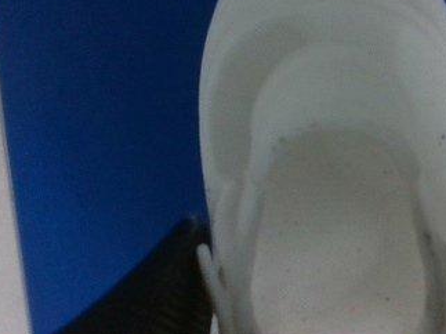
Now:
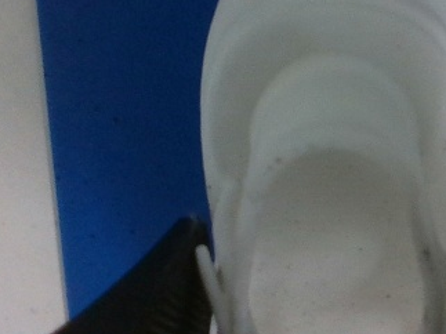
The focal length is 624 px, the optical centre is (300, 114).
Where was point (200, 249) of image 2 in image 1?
on the gripper
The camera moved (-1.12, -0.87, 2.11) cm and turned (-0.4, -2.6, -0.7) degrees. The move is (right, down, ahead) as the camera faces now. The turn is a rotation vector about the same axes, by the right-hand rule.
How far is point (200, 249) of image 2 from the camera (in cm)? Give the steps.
Same point in image 1: it moves with the camera, so can't triangulate
Depth ≈ 11.3 cm
